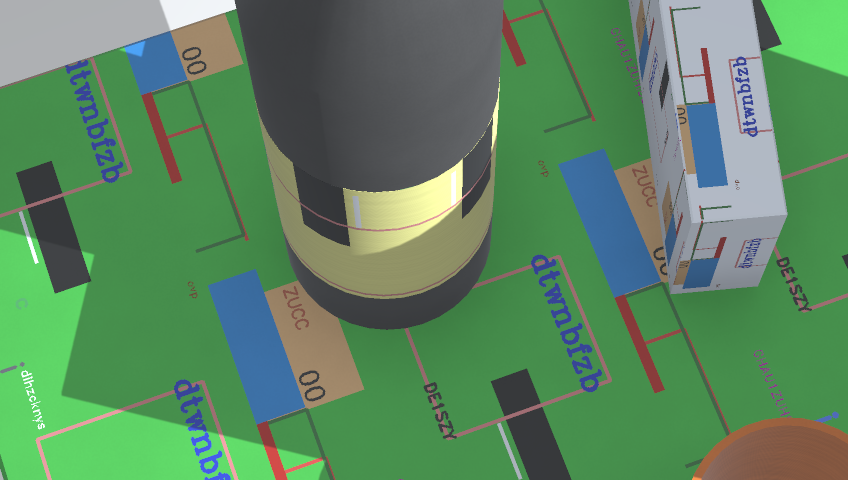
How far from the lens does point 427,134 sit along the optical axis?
69.9 centimetres

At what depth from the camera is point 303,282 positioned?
2.883 feet

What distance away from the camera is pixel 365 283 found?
828mm

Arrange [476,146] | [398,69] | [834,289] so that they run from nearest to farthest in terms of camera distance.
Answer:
[398,69]
[476,146]
[834,289]

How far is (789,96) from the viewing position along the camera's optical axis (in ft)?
3.008

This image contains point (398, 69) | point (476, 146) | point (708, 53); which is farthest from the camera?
point (708, 53)

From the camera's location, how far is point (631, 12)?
927 mm

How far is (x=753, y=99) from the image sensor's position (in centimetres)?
82.4

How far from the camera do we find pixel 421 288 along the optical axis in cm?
84.0

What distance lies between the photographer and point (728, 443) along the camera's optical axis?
75.0cm

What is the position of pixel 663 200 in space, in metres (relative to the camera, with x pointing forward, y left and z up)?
(0.879, -0.100, 0.017)

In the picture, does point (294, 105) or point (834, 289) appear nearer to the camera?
point (294, 105)

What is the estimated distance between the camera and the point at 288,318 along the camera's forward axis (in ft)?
2.900

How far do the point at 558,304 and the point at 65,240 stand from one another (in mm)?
212

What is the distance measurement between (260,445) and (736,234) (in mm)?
213

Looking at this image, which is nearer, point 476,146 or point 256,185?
point 476,146

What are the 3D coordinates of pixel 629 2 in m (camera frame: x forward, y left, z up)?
(0.931, -0.091, 0.105)

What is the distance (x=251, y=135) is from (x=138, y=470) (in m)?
0.155

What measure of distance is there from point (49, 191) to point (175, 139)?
0.059m

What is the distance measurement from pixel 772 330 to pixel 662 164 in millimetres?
84

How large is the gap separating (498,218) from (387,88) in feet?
0.802

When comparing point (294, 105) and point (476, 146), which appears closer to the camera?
point (294, 105)

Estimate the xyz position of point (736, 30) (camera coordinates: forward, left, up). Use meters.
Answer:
(0.834, -0.124, 0.083)
